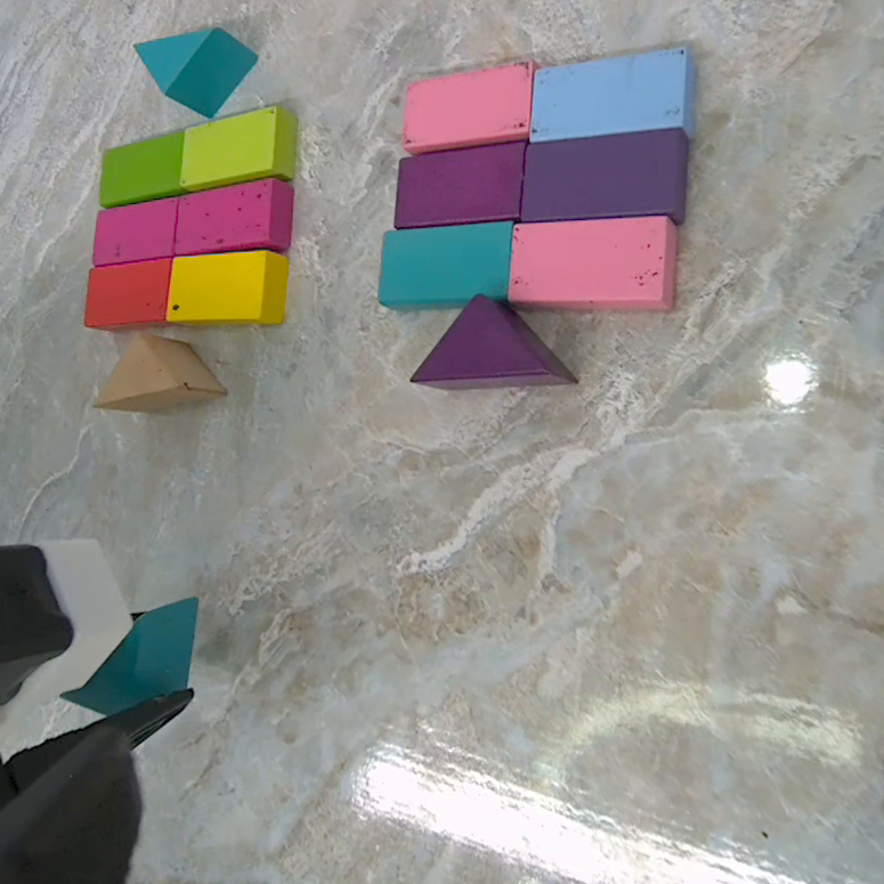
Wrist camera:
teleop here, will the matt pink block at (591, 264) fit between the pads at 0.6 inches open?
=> No.
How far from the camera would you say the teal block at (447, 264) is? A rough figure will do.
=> Roughly 12 inches.
